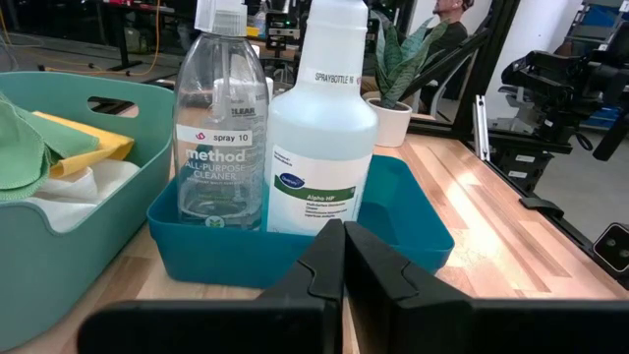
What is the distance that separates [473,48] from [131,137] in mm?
653

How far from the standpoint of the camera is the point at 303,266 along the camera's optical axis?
70 millimetres

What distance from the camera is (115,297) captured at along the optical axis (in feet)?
0.84

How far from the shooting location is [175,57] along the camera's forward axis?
460.8 cm

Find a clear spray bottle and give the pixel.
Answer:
[218,138]

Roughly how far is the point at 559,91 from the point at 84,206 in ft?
2.69

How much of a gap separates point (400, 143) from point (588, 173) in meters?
3.31

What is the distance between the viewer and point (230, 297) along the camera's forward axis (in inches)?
10.66

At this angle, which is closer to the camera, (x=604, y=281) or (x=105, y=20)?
(x=604, y=281)

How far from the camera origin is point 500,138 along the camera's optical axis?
73.7cm

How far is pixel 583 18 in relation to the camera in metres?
3.43

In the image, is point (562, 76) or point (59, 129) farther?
point (562, 76)

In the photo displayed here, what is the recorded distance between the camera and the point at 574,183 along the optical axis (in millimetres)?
2710

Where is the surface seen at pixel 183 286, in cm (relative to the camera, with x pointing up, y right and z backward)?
(-9.2, -11.5, -27.4)

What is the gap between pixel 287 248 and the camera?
25.0cm

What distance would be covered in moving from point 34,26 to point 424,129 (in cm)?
629.3

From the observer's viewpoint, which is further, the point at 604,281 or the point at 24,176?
the point at 604,281

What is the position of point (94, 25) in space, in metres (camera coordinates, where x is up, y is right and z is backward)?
(2.335, -3.332, -4.731)
